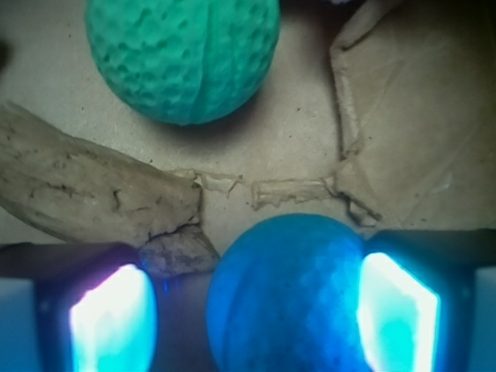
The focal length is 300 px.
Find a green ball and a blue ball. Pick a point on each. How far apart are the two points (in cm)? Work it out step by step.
Green ball: pixel (182, 13), depth ~ 4.8 cm
Blue ball: pixel (284, 293), depth ~ 4.9 cm
Gap in the image plane ~ 4.8 cm
Depth gap = 4.9 - 4.8 = 0.1 cm
Distance = sqrt(gap in the image plane**2 + depth gap**2) = sqrt(4.8**2 + 0.1**2) = 4.8 cm
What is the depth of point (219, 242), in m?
0.079
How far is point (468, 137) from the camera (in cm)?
8.2
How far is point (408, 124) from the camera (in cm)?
8.2
